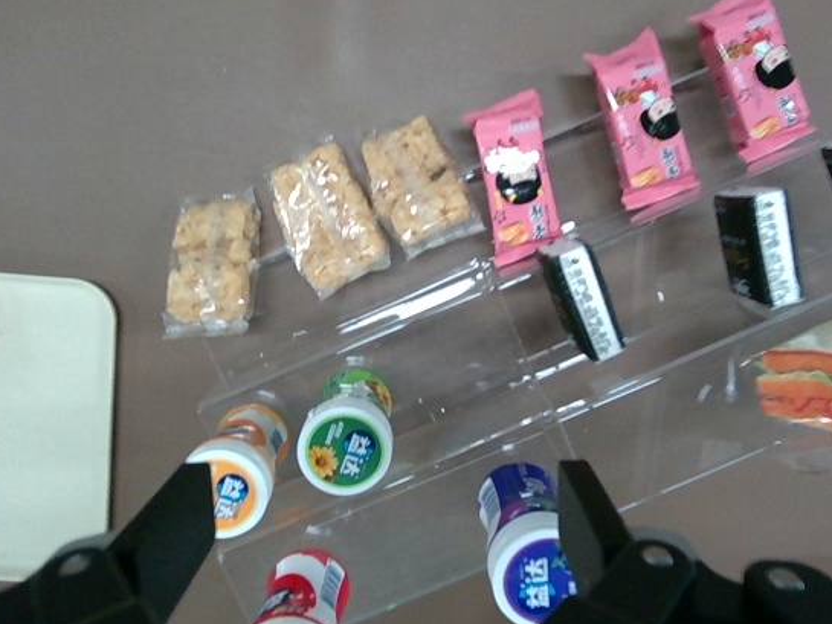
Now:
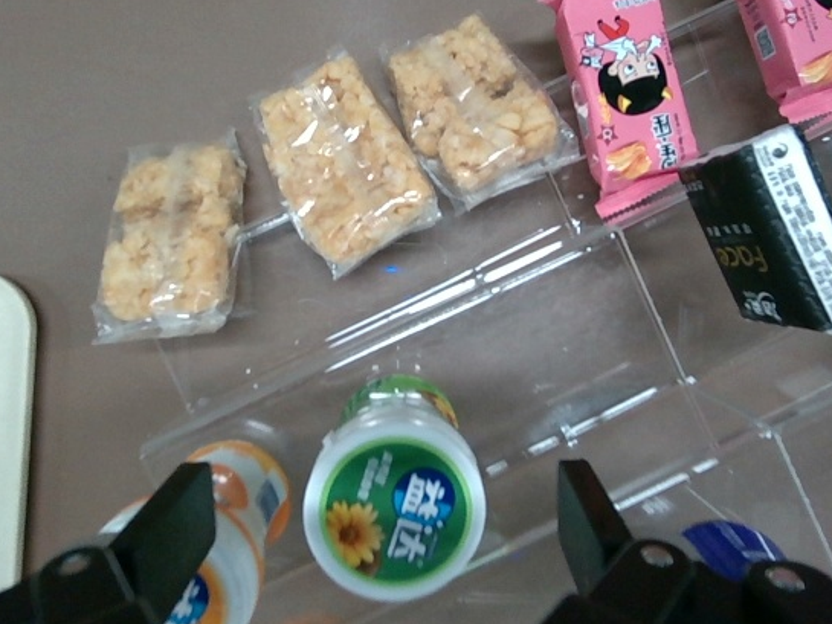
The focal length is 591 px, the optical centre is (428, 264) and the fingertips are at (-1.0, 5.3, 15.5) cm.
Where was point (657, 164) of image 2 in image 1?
[532, 236]
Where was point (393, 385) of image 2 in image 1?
[351, 378]
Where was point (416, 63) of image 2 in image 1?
[379, 151]
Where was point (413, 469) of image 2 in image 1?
[354, 430]
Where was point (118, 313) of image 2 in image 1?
[178, 318]
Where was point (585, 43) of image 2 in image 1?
[489, 155]
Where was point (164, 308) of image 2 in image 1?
[208, 317]
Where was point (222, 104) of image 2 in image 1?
[244, 166]
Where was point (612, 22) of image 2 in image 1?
[508, 141]
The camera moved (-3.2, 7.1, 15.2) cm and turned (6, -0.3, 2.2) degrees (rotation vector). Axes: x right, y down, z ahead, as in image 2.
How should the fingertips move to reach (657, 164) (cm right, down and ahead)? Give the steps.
Same point in image 1: (532, 236)
Lens distortion: small
Without the rotation = (532, 236) rotated by (-6, 0.3, -2.2) degrees = (535, 294)
Disparity in y = 294 - 164 = 130 px
Pixels from centre = 294 - 264 = 30 px
Depth = (focal length * move down - pixels from centre * move ahead) / disparity = (591 * 7.1 - 30 * 15.2) / 130 = (4196.1 - 456) / 130 = 3740.1 / 130 = 28.8 cm
Right of the camera = (x - centre x) * depth / focal length = (657 - 428) * 28.8 / 591 = 11.2 cm
Down from the camera = (y - centre y) * depth / focal length = (164 - 264) * 28.8 / 591 = -4.9 cm
From the fingertips = (right, down, depth) - fingertips = (11.2, -4.9, 28.8) - (-1.0, 5.3, 15.5) = (12.2, -10.2, 13.3) cm
Would closing now pinch that exact spot? no
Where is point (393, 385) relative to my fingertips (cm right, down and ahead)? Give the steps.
Same point in image 1: (351, 378)
Lens distortion: small
Without the rotation = (351, 378) rotated by (-6, 0.3, -2.2) degrees = (358, 447)
Disparity in y = 447 - 385 = 62 px
Pixels from centre = 447 - 264 = 183 px
Depth = (focal length * move down - pixels from centre * move ahead) / disparity = (591 * 7.1 - 183 * 15.2) / 62 = (4196.1 - 2781.6) / 62 = 1414.5 / 62 = 22.8 cm
Right of the camera = (x - centre x) * depth / focal length = (393 - 428) * 22.8 / 591 = -1.4 cm
Down from the camera = (y - centre y) * depth / focal length = (385 - 264) * 22.8 / 591 = 4.7 cm
From the fingertips = (right, down, depth) - fingertips = (-1.4, 4.7, 22.8) - (-1.0, 5.3, 15.5) = (-0.4, -0.6, 7.3) cm
Would closing now pinch that exact spot? no
